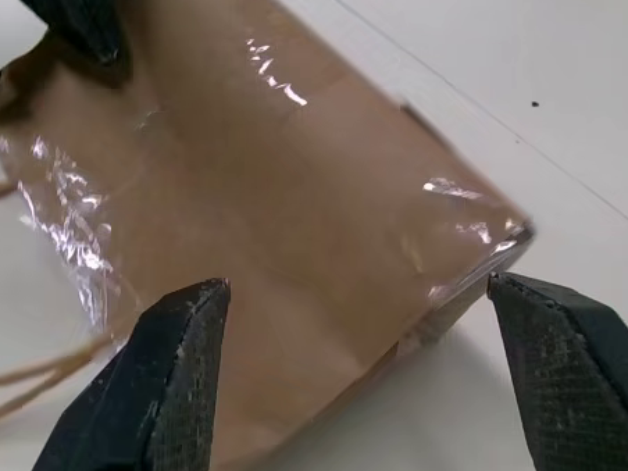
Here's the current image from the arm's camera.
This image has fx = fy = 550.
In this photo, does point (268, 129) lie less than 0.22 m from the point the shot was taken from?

yes

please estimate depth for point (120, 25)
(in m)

about 0.21 m

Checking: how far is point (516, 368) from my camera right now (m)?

about 0.09 m

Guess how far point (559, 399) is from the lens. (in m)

about 0.08 m

